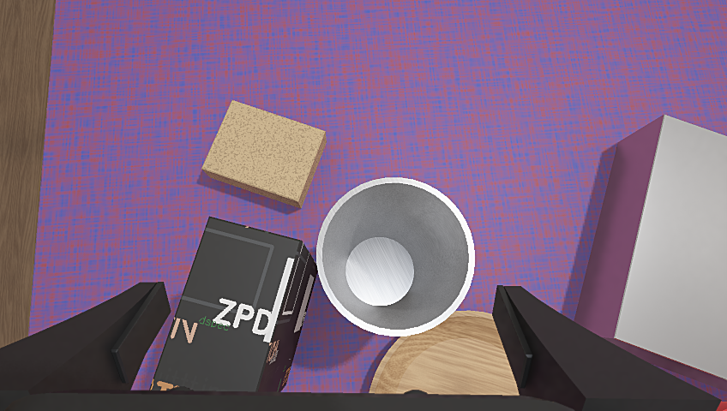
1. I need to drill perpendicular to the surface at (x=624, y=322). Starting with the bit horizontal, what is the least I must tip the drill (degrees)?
90°.
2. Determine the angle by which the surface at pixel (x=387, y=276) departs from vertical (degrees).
90°.
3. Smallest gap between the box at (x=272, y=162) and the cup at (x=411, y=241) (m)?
0.045 meters.
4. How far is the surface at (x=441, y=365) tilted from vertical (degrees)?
90°.
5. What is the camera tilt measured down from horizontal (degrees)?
77°.
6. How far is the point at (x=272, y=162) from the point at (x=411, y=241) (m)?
0.114 meters.
